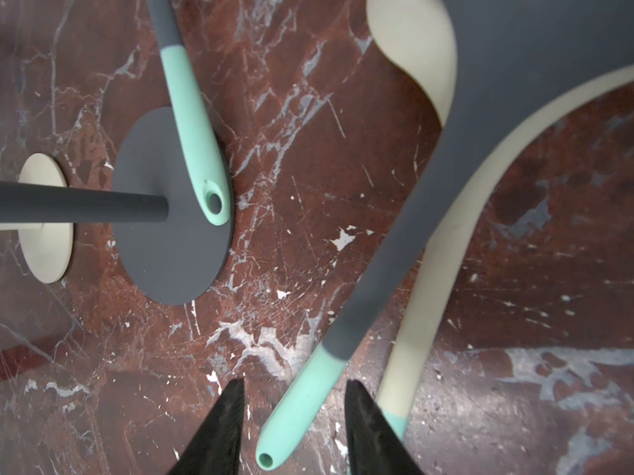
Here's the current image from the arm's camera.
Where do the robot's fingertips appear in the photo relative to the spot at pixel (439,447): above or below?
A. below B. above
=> B.
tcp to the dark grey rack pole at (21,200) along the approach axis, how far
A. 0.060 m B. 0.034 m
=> A.
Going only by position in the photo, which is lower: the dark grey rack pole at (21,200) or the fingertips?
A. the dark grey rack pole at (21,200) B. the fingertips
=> B.
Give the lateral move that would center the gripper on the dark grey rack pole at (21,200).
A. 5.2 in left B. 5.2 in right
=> A.
